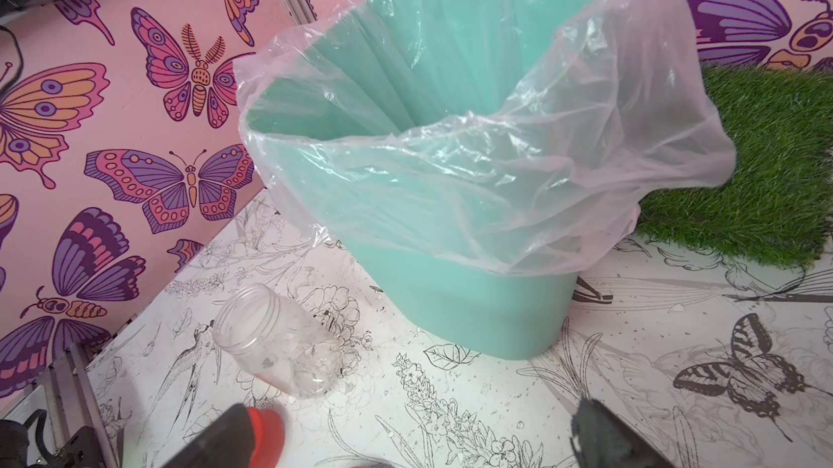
The jar sits 24 centimetres from the gripper's fingertips.
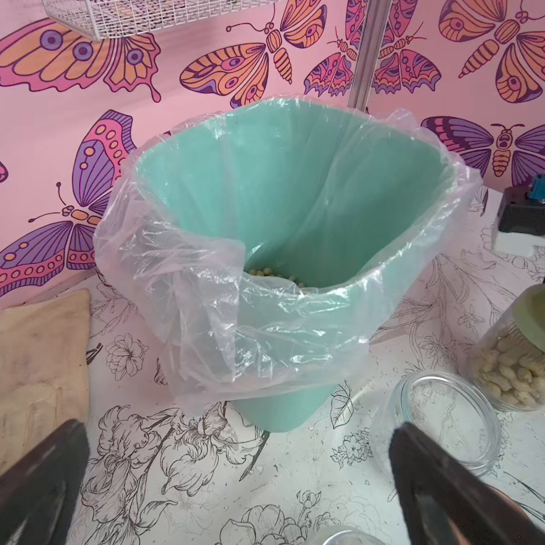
The teal bin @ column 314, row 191 sits 31 centimetres from the gripper's fingertips.
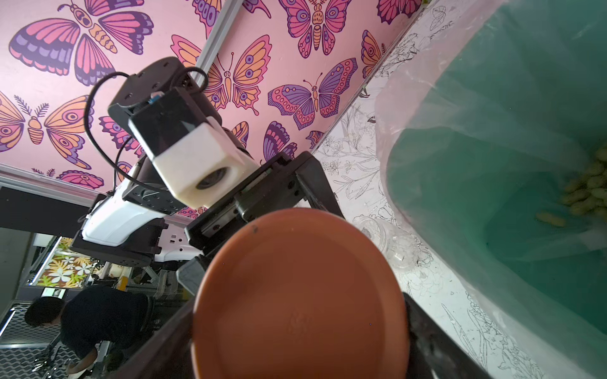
The brown lid sits 2 centimetres from the gripper's fingertips.
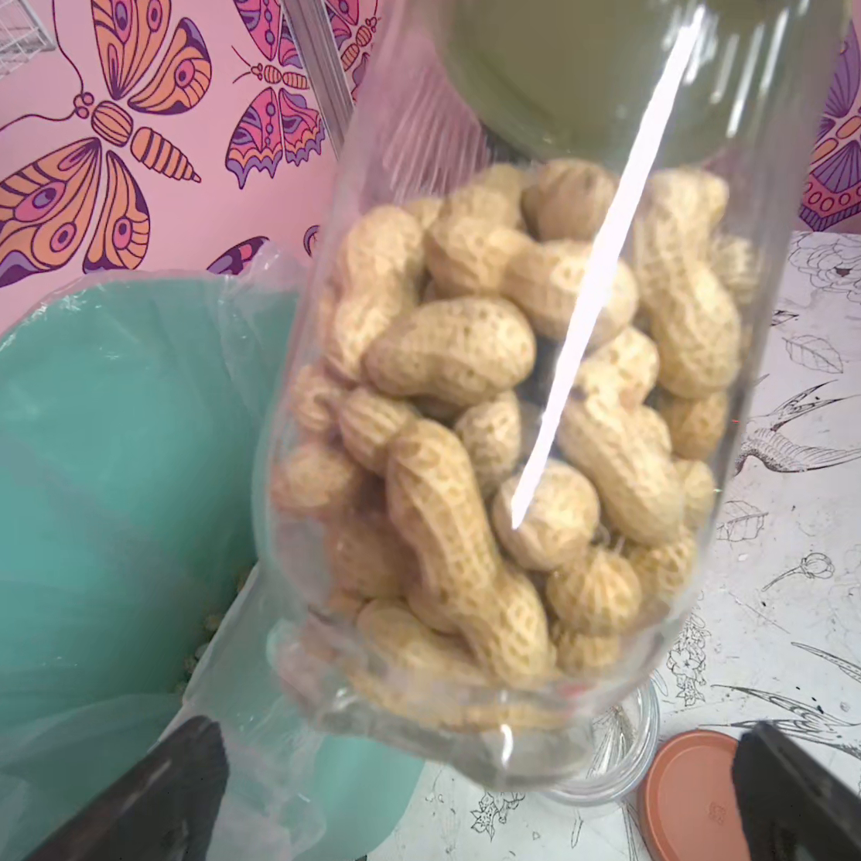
The teal bin @ column 3, row 565 sits 29 centimetres from the gripper's fingertips.
